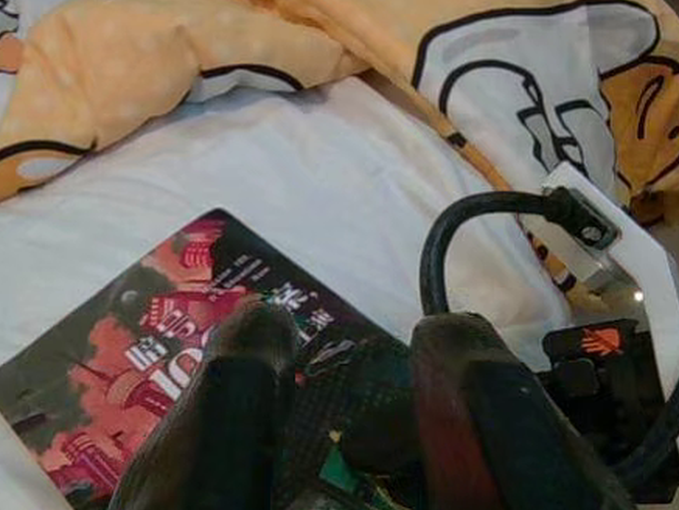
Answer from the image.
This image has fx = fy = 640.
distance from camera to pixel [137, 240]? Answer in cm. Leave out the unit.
33.6
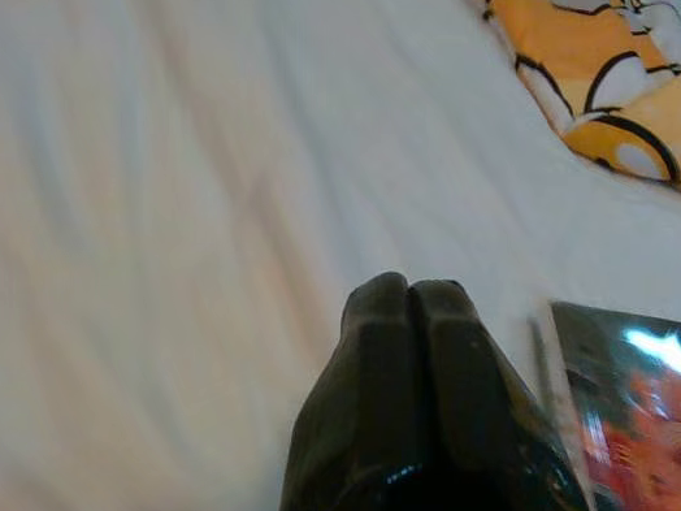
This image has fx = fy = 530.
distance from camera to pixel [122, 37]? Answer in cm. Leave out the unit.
23.1
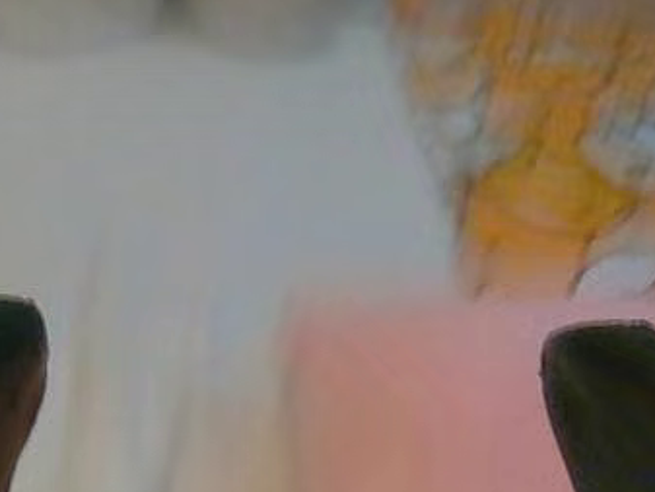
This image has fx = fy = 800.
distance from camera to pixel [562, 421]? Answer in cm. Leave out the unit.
10.4
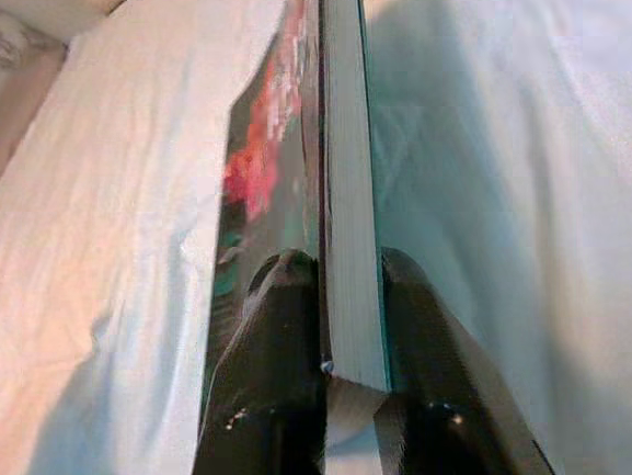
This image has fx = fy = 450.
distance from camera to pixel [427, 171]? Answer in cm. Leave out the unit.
16.6
